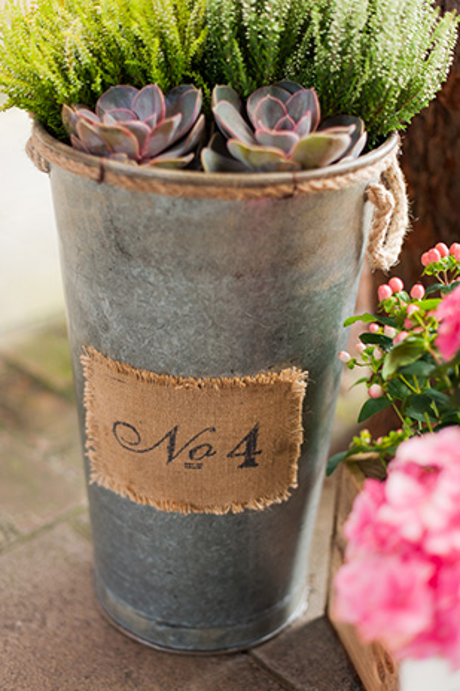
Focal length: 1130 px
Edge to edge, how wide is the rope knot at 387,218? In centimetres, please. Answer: 2.4
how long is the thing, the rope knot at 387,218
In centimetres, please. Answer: 8.0
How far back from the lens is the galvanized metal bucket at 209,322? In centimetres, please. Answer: 73.6
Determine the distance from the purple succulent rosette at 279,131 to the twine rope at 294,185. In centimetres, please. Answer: 3.4
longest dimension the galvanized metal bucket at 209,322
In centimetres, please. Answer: 31.3
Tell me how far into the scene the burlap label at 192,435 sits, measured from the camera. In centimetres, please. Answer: 77.5
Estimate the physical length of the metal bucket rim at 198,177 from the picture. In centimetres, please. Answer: 21.7
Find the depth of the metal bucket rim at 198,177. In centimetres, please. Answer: 67.9
